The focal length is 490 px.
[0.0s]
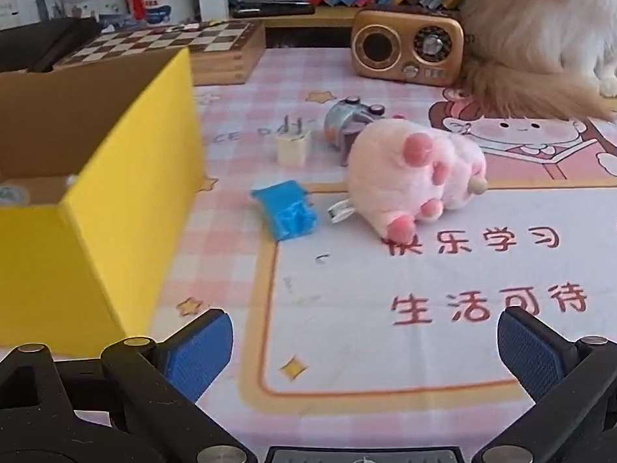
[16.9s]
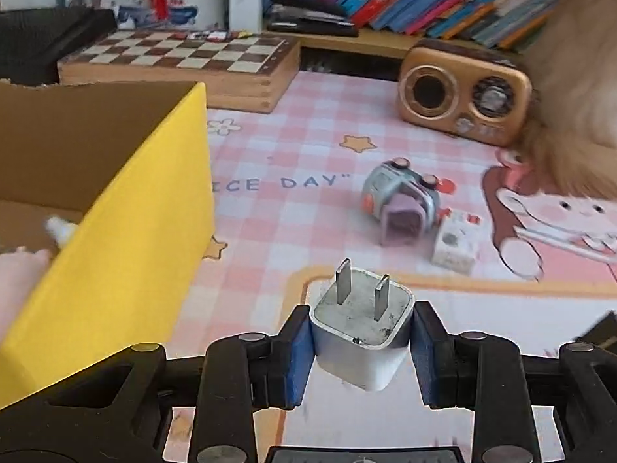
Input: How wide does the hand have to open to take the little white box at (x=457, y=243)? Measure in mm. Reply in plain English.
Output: The span of the little white box at (x=457, y=243) from edge to edge is 36 mm.
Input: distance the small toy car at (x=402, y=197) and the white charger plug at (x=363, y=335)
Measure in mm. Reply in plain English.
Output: The real-world distance between the small toy car at (x=402, y=197) and the white charger plug at (x=363, y=335) is approximately 232 mm.
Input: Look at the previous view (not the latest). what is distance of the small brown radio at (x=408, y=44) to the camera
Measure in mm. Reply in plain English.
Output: The z-distance from the camera to the small brown radio at (x=408, y=44) is 570 mm.
